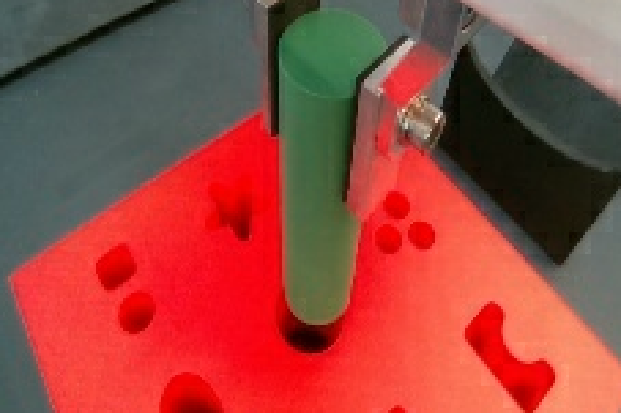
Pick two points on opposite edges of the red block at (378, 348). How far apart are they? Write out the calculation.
Real size: about 28.4 cm
Edge pixels: (34, 348), (605, 348)
Apparent size = 605 - 34 = 571 px
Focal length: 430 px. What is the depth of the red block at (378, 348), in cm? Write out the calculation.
Depth = focal length * real size / apparent size = 430 * 28.4 / 571 = 21.4 cm
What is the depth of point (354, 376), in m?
0.205
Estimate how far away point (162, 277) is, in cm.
22.5
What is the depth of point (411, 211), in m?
0.250
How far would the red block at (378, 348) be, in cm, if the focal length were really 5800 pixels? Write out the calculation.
Depth = focal length * real size / apparent size = 5800 * 28.4 / 571 = 288.5 cm
